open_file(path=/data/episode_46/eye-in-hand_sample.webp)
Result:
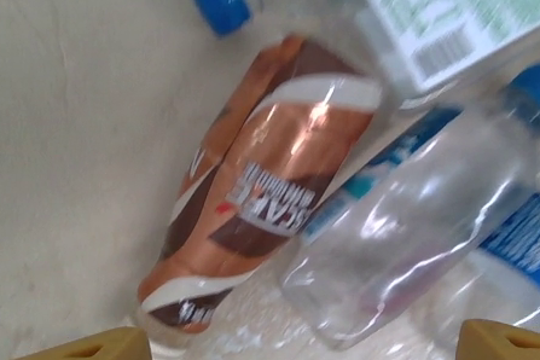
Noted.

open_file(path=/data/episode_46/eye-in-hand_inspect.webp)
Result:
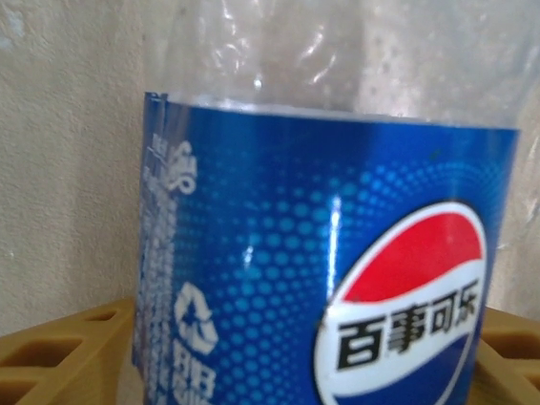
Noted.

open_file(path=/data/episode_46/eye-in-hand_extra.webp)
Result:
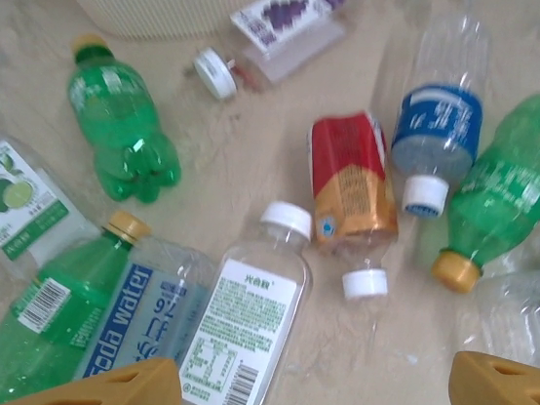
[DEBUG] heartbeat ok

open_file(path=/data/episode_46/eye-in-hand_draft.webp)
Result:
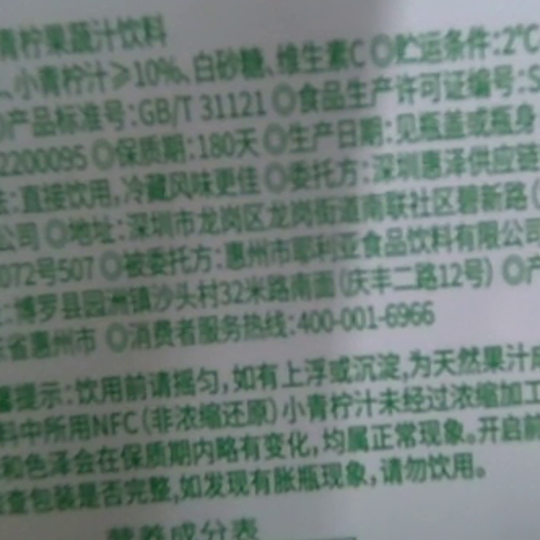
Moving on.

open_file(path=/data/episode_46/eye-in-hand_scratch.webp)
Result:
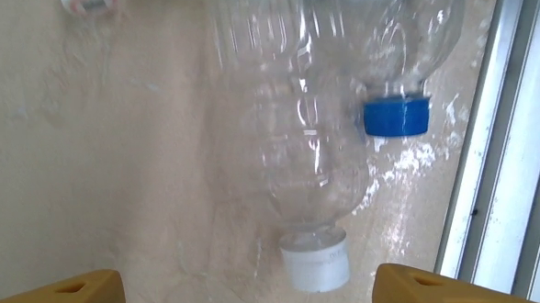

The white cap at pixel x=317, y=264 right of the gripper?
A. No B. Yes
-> B. Yes
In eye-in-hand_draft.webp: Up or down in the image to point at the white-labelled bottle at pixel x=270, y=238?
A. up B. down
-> A. up
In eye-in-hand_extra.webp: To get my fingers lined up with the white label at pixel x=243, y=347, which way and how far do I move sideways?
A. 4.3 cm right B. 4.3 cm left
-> B. 4.3 cm left
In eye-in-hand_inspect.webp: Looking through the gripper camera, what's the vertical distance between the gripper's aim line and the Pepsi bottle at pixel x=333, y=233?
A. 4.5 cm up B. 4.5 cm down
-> A. 4.5 cm up
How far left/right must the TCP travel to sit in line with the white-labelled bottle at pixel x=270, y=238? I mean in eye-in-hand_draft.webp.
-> 0.5 cm left
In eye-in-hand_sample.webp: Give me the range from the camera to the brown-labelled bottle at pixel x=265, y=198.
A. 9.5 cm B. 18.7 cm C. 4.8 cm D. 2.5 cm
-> B. 18.7 cm
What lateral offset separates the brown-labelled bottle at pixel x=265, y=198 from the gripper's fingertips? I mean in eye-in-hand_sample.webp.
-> 1.4 cm left
